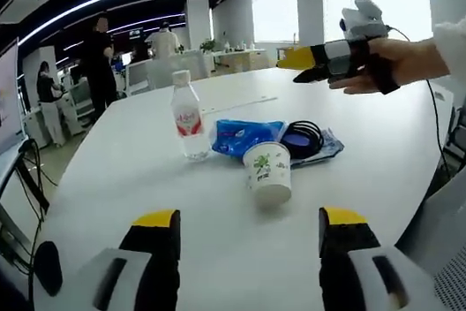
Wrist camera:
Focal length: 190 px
Across, is the paper cup bigger than 3.3 cm?
Answer: yes
Which is closer to the camera if you compare the paper cup and the white worktop?
Answer: the paper cup
Report the depth value at the blue packet.
Answer: 35.2 cm
